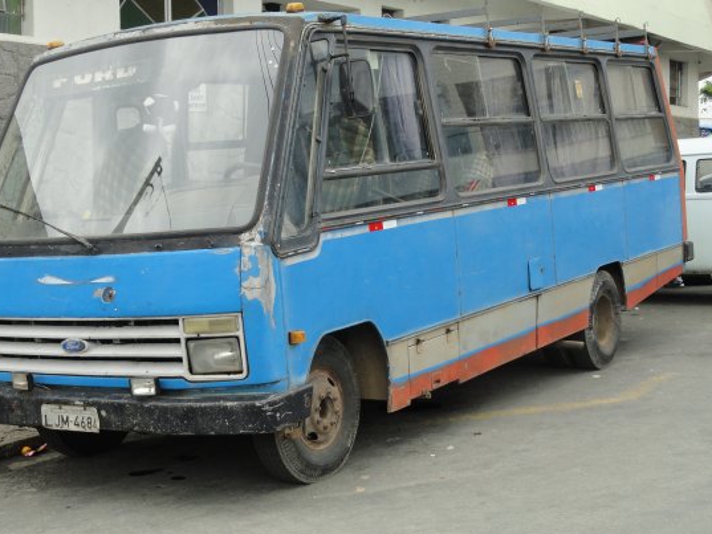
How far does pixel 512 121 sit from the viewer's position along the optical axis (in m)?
8.10

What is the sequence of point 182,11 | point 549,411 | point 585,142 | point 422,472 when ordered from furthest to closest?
point 182,11 → point 585,142 → point 549,411 → point 422,472

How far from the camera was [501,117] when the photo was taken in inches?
313

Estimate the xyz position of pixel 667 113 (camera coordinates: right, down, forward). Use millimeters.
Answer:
(3113, -1537, 11082)

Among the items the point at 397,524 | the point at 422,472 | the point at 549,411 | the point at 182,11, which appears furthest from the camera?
the point at 182,11

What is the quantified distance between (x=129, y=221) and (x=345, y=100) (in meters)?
1.37

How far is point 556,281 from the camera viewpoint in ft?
27.7

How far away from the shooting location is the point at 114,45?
6.14 meters

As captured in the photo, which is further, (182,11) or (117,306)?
(182,11)

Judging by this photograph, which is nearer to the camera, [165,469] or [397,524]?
[397,524]

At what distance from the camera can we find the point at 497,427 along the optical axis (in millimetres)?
7344

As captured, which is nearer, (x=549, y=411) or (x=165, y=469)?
(x=165, y=469)

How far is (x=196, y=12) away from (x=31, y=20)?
2.47 meters

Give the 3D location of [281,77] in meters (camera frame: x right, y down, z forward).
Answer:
(-0.38, -0.98, 5.71)

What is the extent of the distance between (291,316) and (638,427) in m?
2.77

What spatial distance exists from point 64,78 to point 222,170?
1319 mm

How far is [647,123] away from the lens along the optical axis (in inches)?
420

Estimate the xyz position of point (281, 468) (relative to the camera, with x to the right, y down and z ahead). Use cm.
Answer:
(-39, 106, 583)

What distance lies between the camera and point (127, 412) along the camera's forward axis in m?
5.52

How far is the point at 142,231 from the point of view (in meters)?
5.57

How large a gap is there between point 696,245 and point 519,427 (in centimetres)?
667

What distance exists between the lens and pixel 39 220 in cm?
591

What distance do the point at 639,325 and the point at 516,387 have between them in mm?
3646
